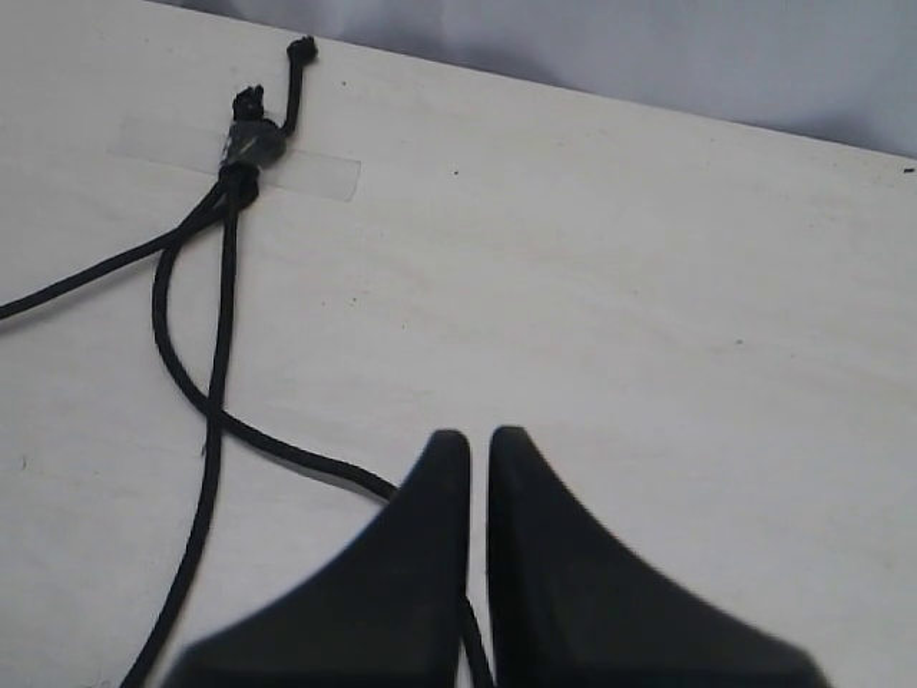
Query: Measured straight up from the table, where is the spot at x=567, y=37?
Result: 32 mm.
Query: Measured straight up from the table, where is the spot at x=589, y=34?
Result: 39 mm.
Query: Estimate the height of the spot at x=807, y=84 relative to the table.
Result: 35 mm.
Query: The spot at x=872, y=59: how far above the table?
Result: 61 mm.
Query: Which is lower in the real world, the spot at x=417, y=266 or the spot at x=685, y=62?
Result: The spot at x=417, y=266.
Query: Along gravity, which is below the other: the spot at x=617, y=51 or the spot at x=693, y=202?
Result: The spot at x=693, y=202.
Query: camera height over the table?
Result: 310 mm.
